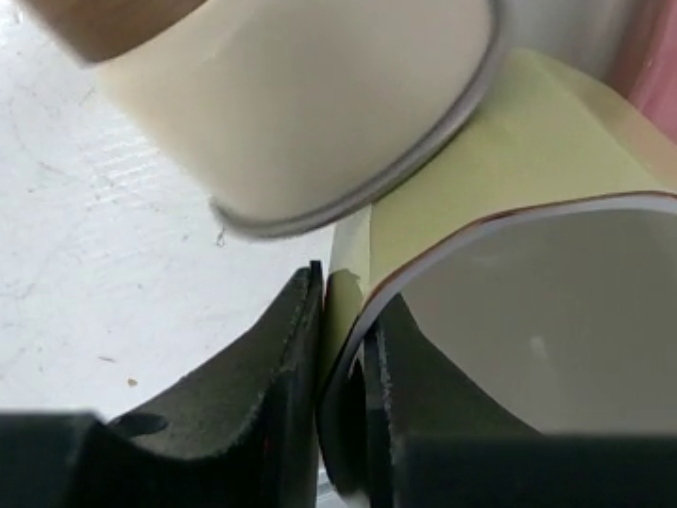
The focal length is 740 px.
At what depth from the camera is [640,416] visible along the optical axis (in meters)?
0.153

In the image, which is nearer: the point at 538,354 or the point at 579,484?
the point at 579,484

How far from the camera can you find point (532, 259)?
0.171 m

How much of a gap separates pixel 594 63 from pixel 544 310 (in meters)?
0.087

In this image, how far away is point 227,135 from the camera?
4.91 inches

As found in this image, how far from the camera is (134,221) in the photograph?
8.39 inches

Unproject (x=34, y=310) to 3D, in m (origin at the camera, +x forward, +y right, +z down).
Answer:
(0.225, -0.090, 0.016)

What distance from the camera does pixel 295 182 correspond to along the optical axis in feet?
0.429

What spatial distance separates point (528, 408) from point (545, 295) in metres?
0.026

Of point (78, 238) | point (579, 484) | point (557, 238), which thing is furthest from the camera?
point (78, 238)

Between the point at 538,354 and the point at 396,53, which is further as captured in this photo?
the point at 538,354

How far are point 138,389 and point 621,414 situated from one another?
161mm

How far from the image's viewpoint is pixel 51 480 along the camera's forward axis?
34 millimetres

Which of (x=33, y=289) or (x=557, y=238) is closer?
(x=557, y=238)

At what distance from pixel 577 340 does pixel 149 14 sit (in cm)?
11.4

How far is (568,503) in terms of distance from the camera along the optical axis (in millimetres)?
32

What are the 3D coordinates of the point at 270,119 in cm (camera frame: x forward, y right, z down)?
(12.3, -1.1, -2.2)

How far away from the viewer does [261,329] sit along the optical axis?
11.1 cm

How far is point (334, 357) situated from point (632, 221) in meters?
0.086

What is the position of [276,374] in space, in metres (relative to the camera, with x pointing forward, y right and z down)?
(0.093, -0.008, 0.015)

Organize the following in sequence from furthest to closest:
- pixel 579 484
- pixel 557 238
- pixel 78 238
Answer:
1. pixel 78 238
2. pixel 557 238
3. pixel 579 484

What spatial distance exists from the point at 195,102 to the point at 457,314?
0.269ft

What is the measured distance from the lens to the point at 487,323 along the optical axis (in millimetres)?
172
